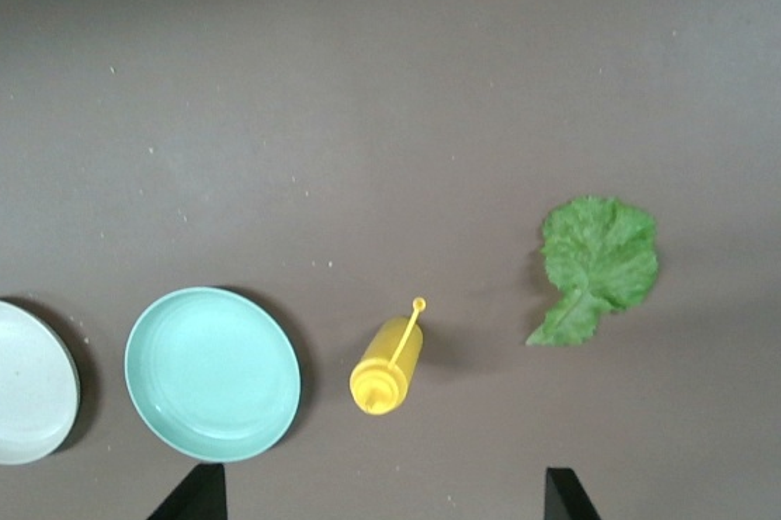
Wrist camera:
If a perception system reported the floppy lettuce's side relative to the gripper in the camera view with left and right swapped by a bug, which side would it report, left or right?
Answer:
Left.
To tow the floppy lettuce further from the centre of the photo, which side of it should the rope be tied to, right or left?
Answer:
Right.
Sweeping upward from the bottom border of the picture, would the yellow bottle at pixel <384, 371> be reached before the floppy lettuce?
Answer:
Yes.
